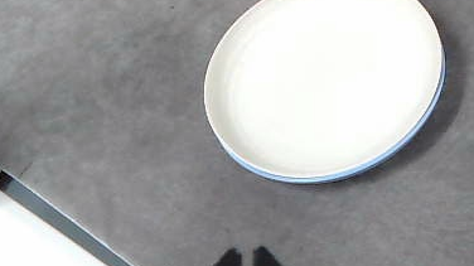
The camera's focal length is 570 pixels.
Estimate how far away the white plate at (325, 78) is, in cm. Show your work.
Physical span ≈ 19.8 cm
Edges: (216, 133), (434, 24)
Span in pixels = √((434 - 216)² + (133 - 24)²) = 244 px
Depth = focal length × physical span / span in pixels = 570 × 19.8 / 244 = 46.3 cm
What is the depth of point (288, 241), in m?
0.43
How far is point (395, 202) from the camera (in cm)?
41.5
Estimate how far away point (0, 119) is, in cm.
64.2
